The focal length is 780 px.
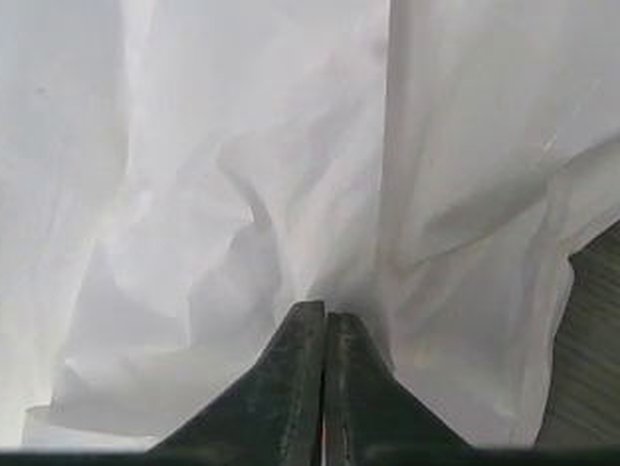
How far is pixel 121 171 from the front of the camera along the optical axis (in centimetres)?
20.0

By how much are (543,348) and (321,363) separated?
82mm

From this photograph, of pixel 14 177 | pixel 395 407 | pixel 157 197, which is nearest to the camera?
pixel 395 407

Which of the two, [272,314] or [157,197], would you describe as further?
[157,197]

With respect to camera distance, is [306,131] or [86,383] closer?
[306,131]

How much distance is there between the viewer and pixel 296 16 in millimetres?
169

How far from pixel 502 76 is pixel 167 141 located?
3.05 inches

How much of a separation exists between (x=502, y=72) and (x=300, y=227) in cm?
5.3

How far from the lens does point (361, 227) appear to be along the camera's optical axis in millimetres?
155

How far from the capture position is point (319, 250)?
6.20 inches

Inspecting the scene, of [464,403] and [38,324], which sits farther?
[38,324]

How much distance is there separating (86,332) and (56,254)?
30 mm

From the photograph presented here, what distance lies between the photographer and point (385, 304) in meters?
0.160

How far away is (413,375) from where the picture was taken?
16.8 centimetres

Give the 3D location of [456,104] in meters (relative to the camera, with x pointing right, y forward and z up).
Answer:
(0.031, 0.162, 0.027)

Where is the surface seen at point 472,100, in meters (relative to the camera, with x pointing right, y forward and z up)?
(0.034, 0.162, 0.028)

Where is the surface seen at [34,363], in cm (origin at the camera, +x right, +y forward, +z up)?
(-7.6, 21.7, -3.6)

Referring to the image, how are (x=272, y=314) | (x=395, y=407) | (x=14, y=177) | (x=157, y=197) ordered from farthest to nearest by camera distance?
(x=14, y=177) > (x=157, y=197) > (x=272, y=314) > (x=395, y=407)

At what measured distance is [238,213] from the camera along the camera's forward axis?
0.553 feet

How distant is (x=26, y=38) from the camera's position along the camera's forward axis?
0.204 meters

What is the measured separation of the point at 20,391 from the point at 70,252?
45mm

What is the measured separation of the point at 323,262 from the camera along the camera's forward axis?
0.156 meters

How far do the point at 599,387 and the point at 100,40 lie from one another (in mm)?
149
